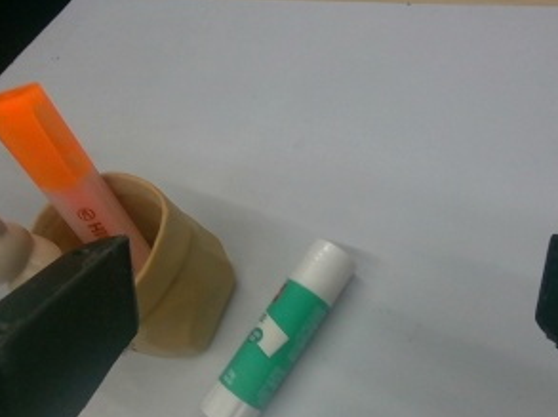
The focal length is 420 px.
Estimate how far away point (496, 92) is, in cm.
24.6
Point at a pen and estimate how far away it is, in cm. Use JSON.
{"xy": [23, 119], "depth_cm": 15.8}
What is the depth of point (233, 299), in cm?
23.0
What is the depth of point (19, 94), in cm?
15.7
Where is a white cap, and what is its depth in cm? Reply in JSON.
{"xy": [231, 414], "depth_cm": 17.6}
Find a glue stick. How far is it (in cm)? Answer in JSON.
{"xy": [259, 368], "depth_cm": 18.2}
